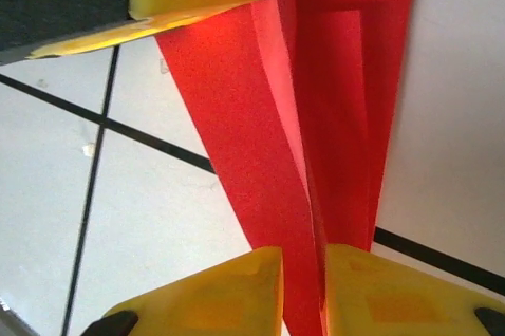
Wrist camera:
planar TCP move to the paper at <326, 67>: 0.006 meters to the right / 0.035 meters up
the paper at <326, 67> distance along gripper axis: 0.035 meters
